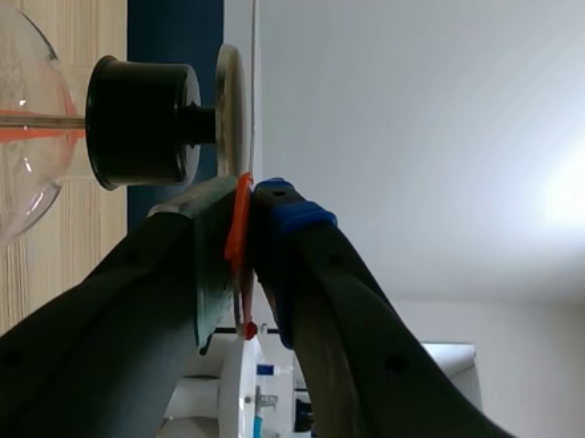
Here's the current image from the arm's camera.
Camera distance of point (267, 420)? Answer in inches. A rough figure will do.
94 in
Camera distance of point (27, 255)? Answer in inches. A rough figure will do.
13 in
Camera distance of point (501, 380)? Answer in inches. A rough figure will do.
95 in
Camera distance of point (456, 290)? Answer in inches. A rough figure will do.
95 in
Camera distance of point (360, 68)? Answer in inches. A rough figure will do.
48 in
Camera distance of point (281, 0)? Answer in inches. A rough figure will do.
42 in
